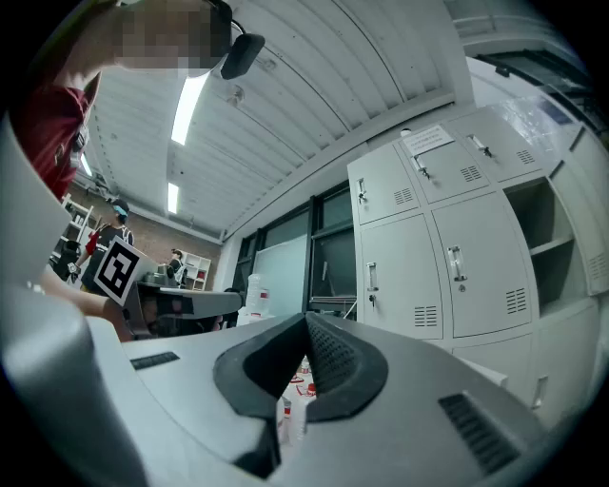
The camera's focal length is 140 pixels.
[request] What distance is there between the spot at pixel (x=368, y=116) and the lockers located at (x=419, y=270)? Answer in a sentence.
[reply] Measured point to point, the spot at pixel (x=368, y=116) and the lockers located at (x=419, y=270) are 1.79 m apart.
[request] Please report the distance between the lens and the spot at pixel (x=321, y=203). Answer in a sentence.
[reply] Measured from the camera, the spot at pixel (x=321, y=203) is 2.19 m away.
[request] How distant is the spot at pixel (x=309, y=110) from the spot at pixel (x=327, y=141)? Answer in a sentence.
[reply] distance from the spot at pixel (x=327, y=141) to the spot at pixel (x=309, y=110) is roughly 0.45 m
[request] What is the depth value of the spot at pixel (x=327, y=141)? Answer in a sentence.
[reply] The range from the camera to the spot at pixel (x=327, y=141) is 1.62 m.
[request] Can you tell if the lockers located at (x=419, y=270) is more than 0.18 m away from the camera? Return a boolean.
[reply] true
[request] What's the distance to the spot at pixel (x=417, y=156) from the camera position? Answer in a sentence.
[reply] Judging by eye, the spot at pixel (x=417, y=156) is 0.50 m from the camera.
